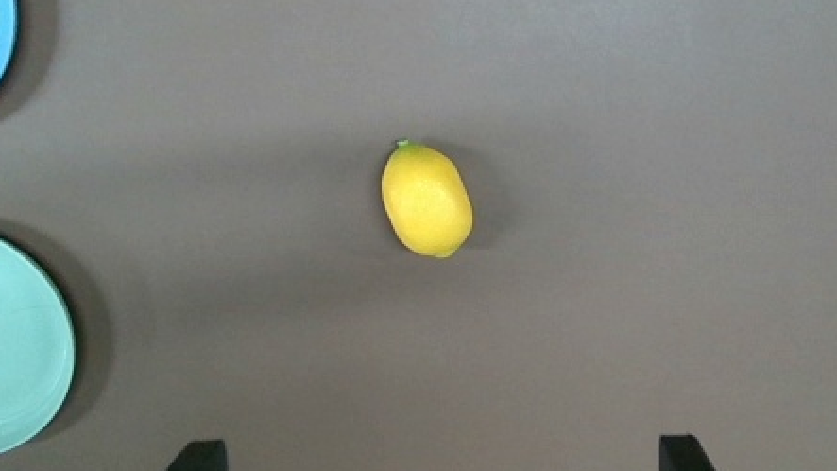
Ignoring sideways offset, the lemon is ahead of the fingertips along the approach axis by 362 millimeters.
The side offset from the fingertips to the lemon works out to 34 millimeters left.
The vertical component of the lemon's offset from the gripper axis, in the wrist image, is 3 millimeters up.
